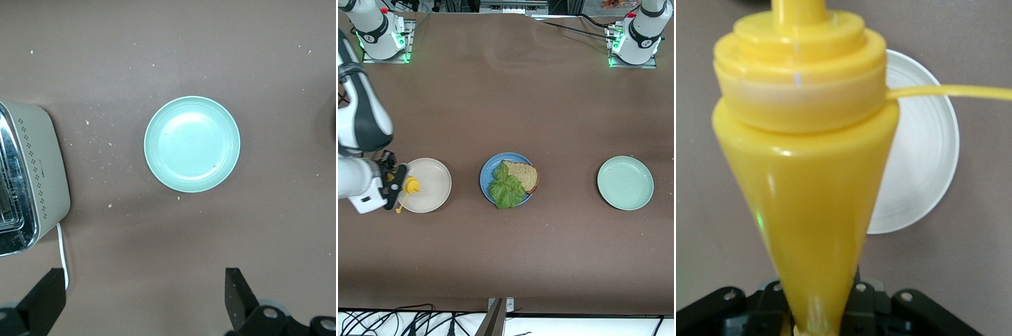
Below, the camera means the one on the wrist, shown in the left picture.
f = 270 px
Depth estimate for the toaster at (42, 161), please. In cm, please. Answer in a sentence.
In camera coordinates, the toaster at (42, 161) has a depth of 46.6 centimeters.
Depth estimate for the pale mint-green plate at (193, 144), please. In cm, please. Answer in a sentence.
In camera coordinates, the pale mint-green plate at (193, 144) has a depth of 57.4 centimeters.
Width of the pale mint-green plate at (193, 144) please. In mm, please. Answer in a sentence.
To fit around the pale mint-green plate at (193, 144), the fingers should spread 200 millimeters.
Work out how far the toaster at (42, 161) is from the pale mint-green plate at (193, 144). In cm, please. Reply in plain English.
Straight-line distance, the toaster at (42, 161) to the pale mint-green plate at (193, 144): 29.6 centimeters.
